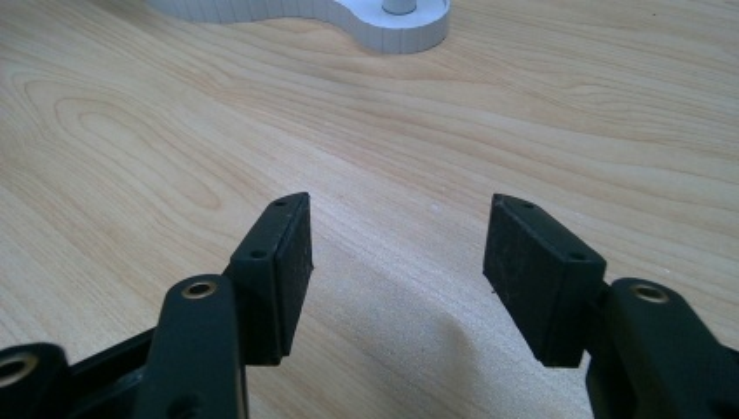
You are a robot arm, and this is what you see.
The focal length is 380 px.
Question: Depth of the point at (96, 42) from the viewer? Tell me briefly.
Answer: The camera sees the point at (96, 42) at a depth of 23.1 centimeters.

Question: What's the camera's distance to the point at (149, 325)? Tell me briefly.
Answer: The camera sees the point at (149, 325) at a depth of 12.3 centimeters.

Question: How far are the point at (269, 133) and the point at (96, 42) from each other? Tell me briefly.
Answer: The straight-line distance between the point at (269, 133) and the point at (96, 42) is 14.8 centimeters.

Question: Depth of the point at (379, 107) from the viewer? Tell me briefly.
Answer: The point at (379, 107) appears at a camera distance of 18.6 centimeters.

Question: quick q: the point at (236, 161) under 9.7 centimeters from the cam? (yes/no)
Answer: No

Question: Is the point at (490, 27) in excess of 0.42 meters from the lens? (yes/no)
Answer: No

